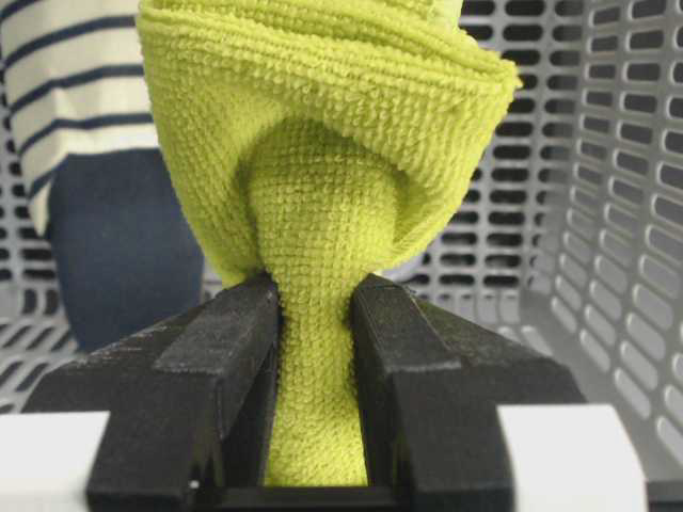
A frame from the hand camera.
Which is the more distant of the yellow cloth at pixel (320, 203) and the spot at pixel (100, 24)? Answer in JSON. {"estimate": "spot at pixel (100, 24)"}
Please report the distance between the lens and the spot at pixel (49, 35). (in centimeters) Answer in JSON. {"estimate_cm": 26.6}
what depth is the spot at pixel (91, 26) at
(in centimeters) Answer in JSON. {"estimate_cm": 26.6}
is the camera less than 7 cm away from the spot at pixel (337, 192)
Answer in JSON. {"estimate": false}
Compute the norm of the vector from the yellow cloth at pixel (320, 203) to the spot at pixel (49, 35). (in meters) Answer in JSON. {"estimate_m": 0.184}
